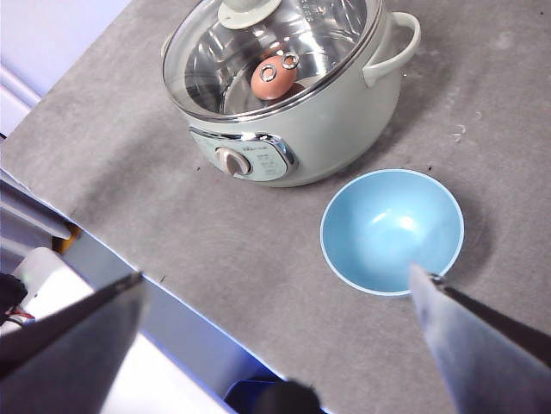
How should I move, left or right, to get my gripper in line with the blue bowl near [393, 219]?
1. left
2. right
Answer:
2. right
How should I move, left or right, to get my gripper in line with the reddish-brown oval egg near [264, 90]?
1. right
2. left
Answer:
2. left
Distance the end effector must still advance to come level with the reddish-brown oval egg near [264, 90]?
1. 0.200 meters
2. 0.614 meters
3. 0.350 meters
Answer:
3. 0.350 meters
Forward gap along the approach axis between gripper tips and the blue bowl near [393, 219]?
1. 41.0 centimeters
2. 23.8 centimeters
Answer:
2. 23.8 centimeters
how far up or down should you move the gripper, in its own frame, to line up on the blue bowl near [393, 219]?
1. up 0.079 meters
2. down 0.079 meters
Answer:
2. down 0.079 meters
